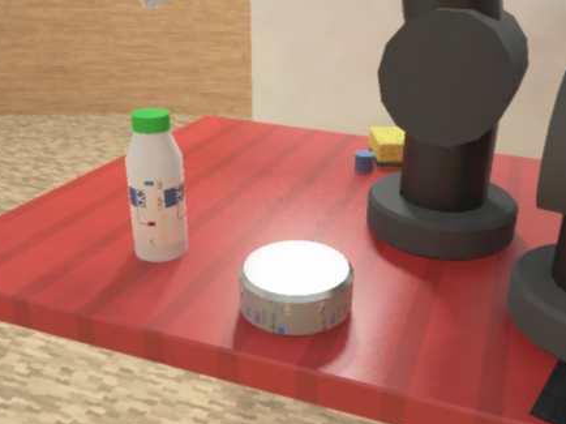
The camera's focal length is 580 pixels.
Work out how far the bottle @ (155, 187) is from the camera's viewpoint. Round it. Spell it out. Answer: Forty-eight centimetres
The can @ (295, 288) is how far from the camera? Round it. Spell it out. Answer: Forty centimetres
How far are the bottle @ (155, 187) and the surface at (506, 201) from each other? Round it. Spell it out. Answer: Thirty-two centimetres
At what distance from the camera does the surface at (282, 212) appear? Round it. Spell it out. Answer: Sixty centimetres
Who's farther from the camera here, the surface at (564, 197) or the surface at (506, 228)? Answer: The surface at (506, 228)
